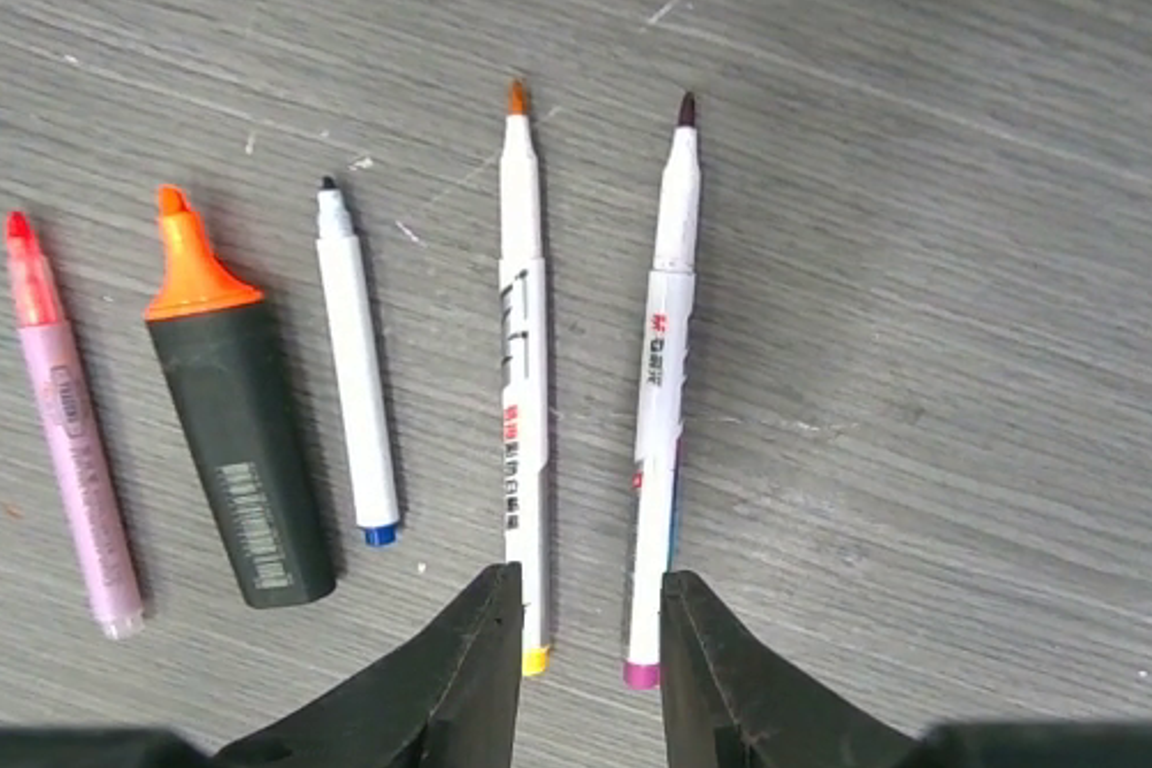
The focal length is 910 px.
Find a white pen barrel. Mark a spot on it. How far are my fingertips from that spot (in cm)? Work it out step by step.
Where the fingertips would meet: at (588, 587), depth ≈ 14.9 cm
White pen barrel: at (341, 256), depth ≈ 19.9 cm
Forward = object depth − fingertip depth = 19.9 − 14.9 = 5.0 cm
Right of the fingertips ≈ -5.5 cm
Down from the fingertips ≈ -6.7 cm
Total distance = √(forward² + right² + down²) = √(5.0² + (-5.5)² + (-6.7)²) = 10.0 cm
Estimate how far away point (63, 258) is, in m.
0.21
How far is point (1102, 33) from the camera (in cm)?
17.8
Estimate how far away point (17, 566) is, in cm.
23.8
